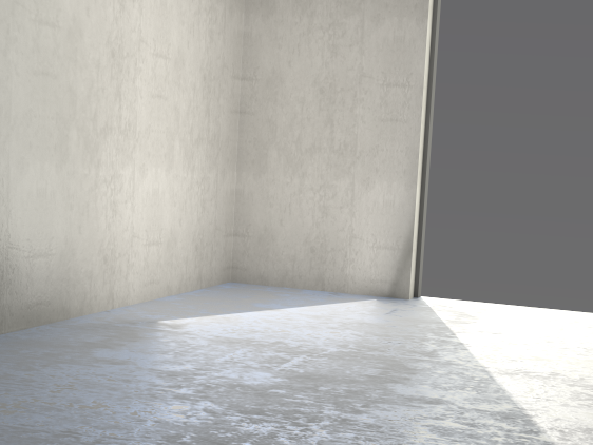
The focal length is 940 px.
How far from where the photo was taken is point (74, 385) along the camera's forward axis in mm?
3177

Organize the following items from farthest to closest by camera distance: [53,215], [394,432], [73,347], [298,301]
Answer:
[298,301], [53,215], [73,347], [394,432]

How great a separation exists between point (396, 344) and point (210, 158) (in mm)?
2049

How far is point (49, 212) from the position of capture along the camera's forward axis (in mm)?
4260

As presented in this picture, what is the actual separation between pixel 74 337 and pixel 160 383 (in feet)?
2.88

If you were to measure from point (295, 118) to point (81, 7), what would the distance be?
1.86m

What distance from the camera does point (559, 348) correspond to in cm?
429

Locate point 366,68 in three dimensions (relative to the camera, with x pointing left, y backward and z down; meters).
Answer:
(-0.43, -5.79, -0.95)

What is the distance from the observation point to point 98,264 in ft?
15.3

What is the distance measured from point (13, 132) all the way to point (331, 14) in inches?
98.0

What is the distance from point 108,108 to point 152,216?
719mm

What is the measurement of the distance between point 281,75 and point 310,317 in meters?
1.83

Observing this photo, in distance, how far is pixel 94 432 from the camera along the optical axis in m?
2.64

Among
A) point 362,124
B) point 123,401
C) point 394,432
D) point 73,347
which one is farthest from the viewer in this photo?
point 362,124

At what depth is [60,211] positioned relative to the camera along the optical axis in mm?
4343

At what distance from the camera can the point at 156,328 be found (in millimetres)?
4323

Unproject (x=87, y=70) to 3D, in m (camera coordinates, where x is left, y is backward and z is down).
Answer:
(0.96, -4.47, -0.70)

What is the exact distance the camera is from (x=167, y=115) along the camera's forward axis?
521cm

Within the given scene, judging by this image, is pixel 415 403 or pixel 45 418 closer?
pixel 45 418

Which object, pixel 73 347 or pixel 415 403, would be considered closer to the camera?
pixel 415 403

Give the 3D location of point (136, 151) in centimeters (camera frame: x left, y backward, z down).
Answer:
(81, -493, -36)

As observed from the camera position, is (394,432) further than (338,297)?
No

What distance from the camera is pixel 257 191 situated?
6066mm
